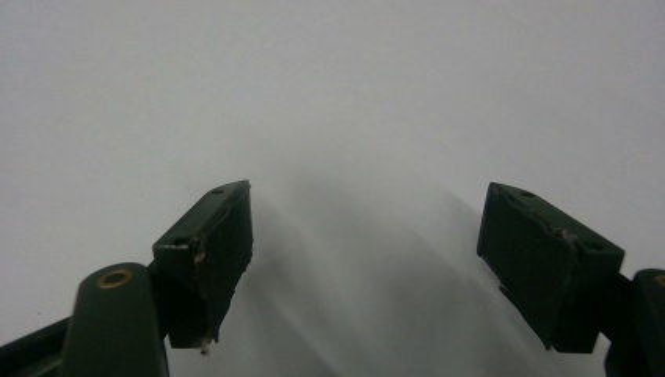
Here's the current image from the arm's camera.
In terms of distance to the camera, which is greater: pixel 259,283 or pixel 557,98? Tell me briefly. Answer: Of pixel 259,283 and pixel 557,98, the one farther from the camera is pixel 557,98.
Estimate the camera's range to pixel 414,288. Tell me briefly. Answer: Looking through the camera, pixel 414,288 is about 119 millimeters away.
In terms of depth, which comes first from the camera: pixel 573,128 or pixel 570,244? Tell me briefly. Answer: Comparing pixel 573,128 with pixel 570,244, the nearer to the camera is pixel 570,244.
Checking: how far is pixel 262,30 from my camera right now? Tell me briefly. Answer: The z-distance from the camera to pixel 262,30 is 182 millimeters.
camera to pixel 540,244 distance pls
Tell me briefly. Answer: The estimated depth of pixel 540,244 from the camera is 78 millimeters.
